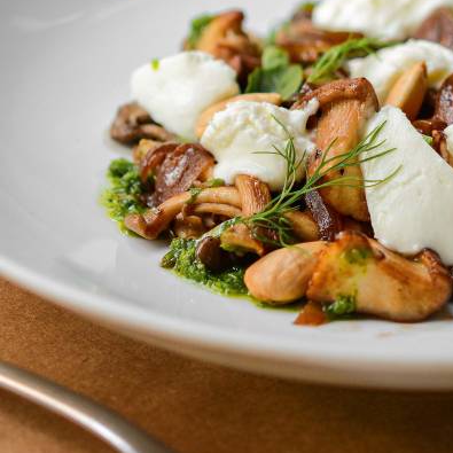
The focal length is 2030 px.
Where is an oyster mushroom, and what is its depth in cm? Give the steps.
Location: (342, 139)
Edge pixels: (342, 79), (343, 215)
Apparent size = √((343 − 342)² + (215 − 79)²) = 136 px
Actual size ≈ 3.0 cm
Distance = focal length × actual size ÷ apparent size = 2030 × 3.0 ÷ 136 = 44.8 cm
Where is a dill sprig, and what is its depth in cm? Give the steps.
Location: (311, 184)
Edge pixels: (203, 236), (382, 142)
Apparent size = √((382 − 203)² + (236 − 142)²) = 202 px
Actual size ≈ 4.3 cm
Distance = focal length × actual size ÷ apparent size = 2030 × 4.3 ÷ 202 = 43.2 cm
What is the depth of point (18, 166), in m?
0.46
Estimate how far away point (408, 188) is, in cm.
42.8
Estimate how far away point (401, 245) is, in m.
0.42
